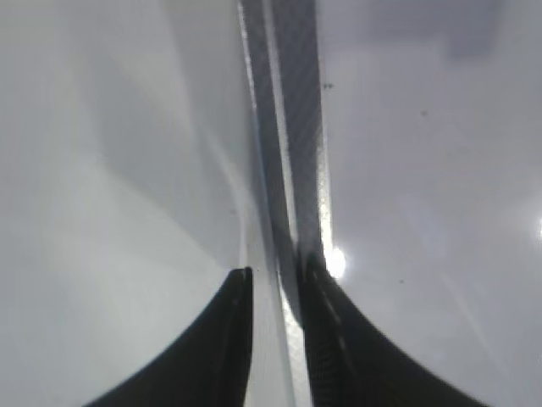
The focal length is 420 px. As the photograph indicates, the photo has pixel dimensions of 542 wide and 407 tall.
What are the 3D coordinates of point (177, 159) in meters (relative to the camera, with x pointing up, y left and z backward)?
(0.008, 0.024, -0.106)

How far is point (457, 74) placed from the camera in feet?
0.316

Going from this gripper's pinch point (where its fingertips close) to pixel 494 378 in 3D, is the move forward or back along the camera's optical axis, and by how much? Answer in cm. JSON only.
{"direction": "forward", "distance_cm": 2.8}

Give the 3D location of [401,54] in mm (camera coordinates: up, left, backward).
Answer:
(30, -29, -93)

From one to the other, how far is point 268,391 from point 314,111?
10.2 cm

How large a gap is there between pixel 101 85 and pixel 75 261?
49 mm

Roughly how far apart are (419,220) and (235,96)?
0.059 m

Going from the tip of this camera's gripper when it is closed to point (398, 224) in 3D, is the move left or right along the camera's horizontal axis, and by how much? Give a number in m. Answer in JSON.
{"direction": "right", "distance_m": 0.032}

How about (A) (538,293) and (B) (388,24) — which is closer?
(B) (388,24)

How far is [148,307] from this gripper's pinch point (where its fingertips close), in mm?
39

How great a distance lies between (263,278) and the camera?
125 mm

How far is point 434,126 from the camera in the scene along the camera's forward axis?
10.1 cm

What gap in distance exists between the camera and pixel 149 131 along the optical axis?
102mm

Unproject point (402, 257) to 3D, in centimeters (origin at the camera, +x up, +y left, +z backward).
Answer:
(-1.9, -3.7, -11.9)

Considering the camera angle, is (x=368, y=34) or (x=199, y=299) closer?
(x=368, y=34)

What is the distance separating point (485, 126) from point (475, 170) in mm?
12

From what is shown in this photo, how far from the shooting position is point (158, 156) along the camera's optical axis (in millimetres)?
105

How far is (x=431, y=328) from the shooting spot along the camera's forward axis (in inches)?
5.24

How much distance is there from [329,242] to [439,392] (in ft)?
0.181

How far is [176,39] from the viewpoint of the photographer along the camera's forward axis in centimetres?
9.3

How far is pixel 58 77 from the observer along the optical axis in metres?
0.092

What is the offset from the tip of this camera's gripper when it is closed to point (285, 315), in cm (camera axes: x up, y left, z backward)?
(-0.3, -0.2, -0.8)

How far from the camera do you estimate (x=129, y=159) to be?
10.4 centimetres

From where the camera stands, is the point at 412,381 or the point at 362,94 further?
the point at 362,94

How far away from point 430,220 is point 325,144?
37mm
